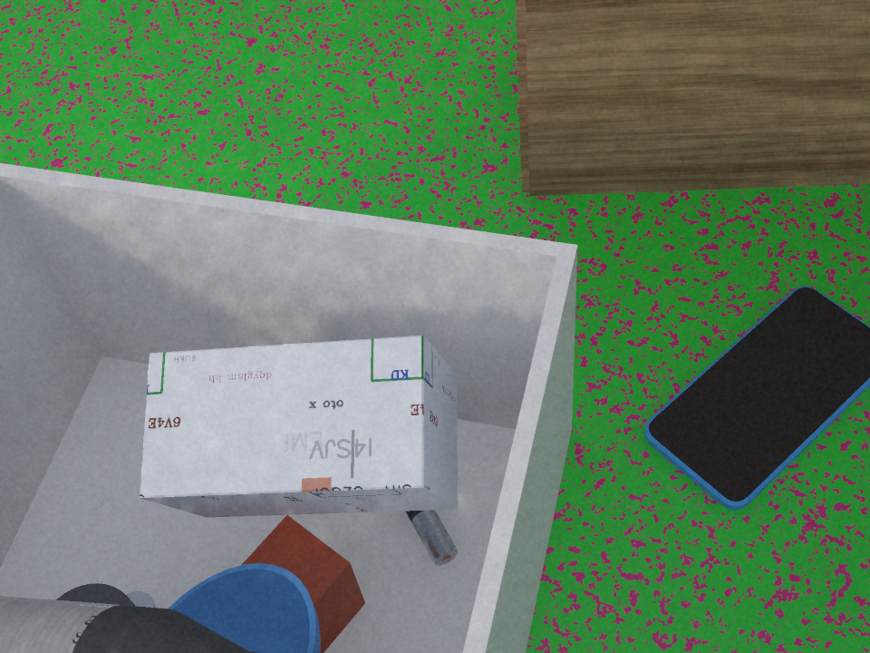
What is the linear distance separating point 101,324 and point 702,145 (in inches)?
15.05

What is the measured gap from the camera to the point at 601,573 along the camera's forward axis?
59.7 centimetres

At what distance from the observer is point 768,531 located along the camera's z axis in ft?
1.978

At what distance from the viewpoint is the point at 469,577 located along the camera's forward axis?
0.599 meters

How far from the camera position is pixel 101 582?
615 mm

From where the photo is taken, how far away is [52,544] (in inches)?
24.82

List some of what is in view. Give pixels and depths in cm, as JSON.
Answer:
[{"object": "phone", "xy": [765, 397], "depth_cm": 63.9}]

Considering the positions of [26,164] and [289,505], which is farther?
[26,164]

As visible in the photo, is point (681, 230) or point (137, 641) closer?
point (137, 641)

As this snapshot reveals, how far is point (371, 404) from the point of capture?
49.5cm

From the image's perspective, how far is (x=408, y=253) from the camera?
0.531 m

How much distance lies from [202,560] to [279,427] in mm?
154

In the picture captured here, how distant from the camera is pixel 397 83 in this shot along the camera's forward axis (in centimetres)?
81.8

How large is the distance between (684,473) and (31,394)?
0.365 meters

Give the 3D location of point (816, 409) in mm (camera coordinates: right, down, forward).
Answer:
(213, 46, 632)

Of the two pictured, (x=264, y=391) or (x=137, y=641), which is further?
(x=264, y=391)

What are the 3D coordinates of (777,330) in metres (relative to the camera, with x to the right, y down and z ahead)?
(0.201, 0.002, 0.663)

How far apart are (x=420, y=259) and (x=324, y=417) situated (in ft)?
0.295
